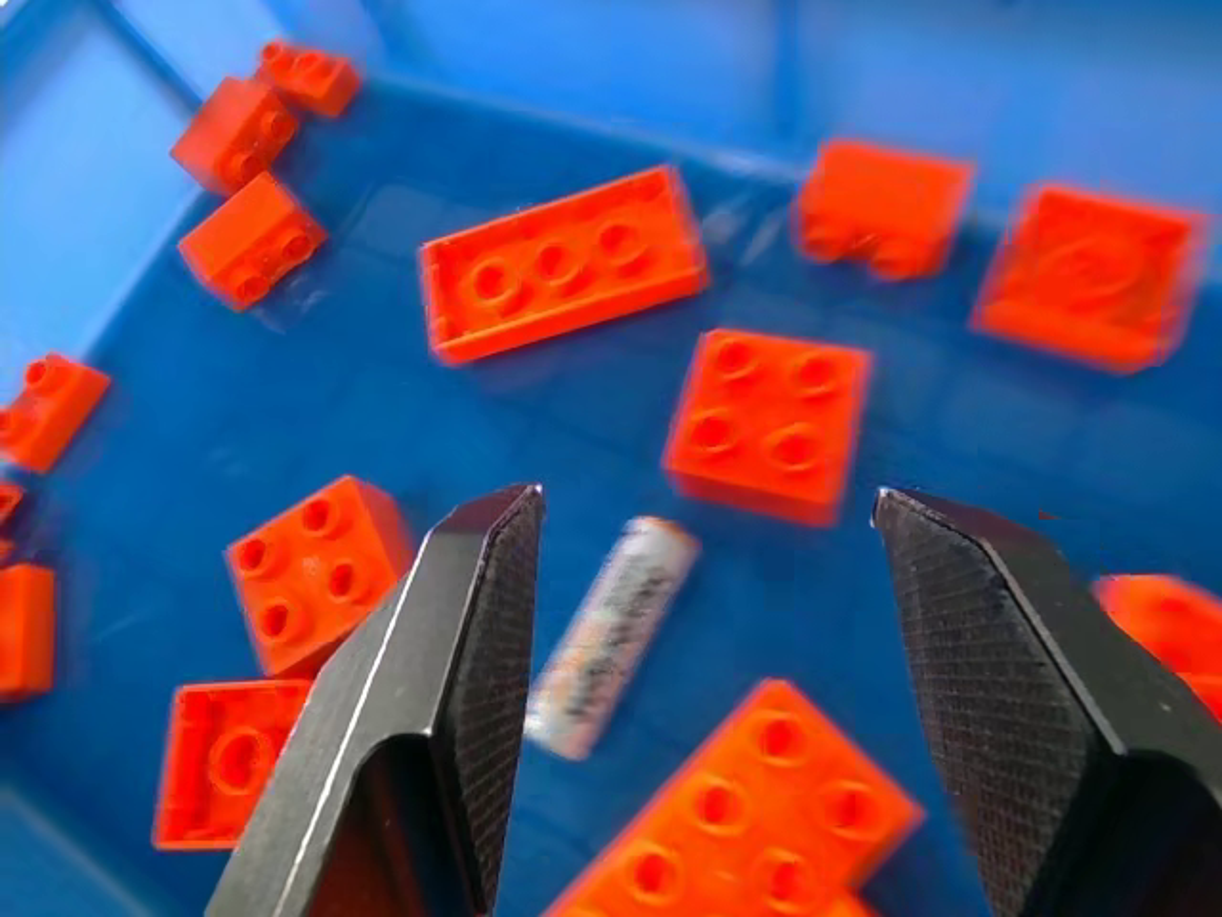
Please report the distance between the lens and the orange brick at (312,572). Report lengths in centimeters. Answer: About 15.0 centimeters.
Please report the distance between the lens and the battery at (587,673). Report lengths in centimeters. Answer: About 13.9 centimeters.
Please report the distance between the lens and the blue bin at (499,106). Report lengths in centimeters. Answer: About 20.0 centimeters.
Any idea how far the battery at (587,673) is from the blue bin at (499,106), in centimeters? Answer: About 14.9 centimeters.
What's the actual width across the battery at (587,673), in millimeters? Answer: About 14 millimeters.
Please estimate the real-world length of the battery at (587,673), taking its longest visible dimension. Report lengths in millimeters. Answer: About 48 millimeters.
